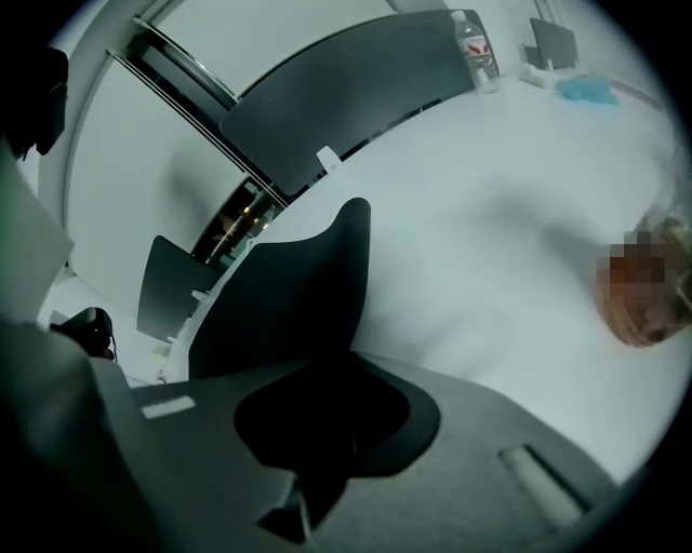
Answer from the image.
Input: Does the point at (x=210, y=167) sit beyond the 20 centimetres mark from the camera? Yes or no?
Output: yes
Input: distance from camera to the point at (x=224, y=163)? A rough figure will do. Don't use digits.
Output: forty-three centimetres
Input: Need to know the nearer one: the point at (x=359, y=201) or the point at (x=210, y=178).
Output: the point at (x=359, y=201)
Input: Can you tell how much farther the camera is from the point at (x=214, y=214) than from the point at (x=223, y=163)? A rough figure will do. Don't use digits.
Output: ten centimetres
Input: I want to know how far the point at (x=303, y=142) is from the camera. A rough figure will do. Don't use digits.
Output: thirty-two centimetres
